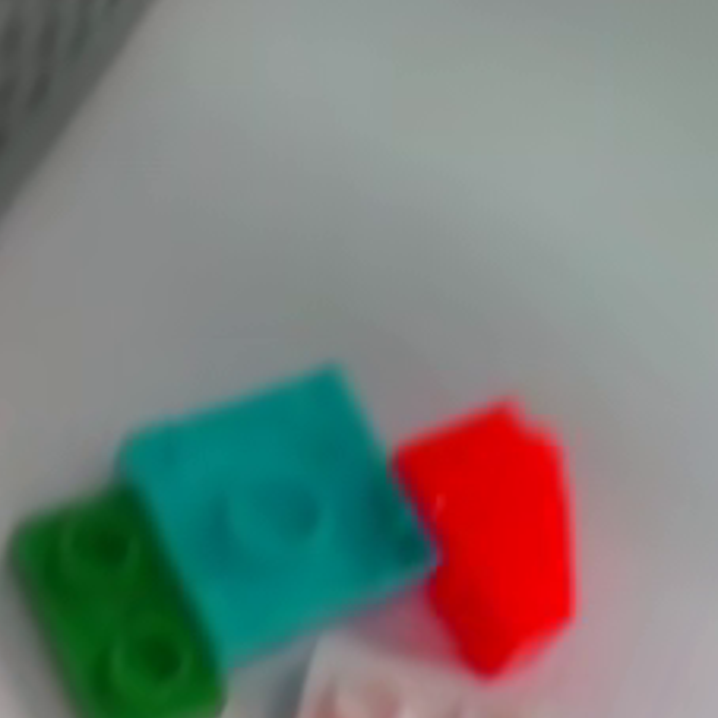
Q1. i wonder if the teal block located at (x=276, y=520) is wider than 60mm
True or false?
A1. false

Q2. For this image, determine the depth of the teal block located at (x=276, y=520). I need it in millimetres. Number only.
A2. 243

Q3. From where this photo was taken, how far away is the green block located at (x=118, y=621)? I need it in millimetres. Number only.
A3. 230

